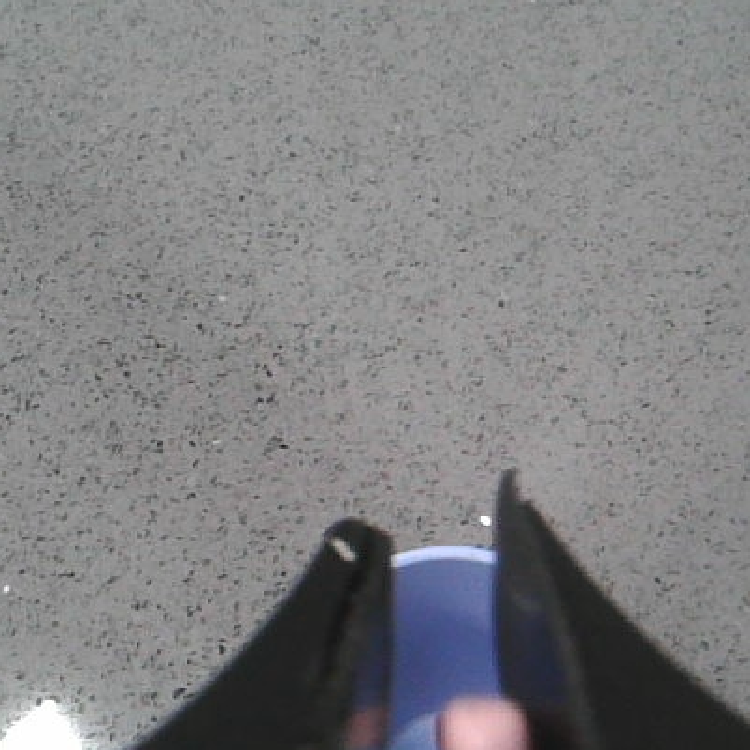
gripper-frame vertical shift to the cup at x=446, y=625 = Down: 0.08 m
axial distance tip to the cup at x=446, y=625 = 0.10 m
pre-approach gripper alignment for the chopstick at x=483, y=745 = Right: 0.00 m and down: 0.01 m
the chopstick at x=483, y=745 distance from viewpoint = 0.11 m
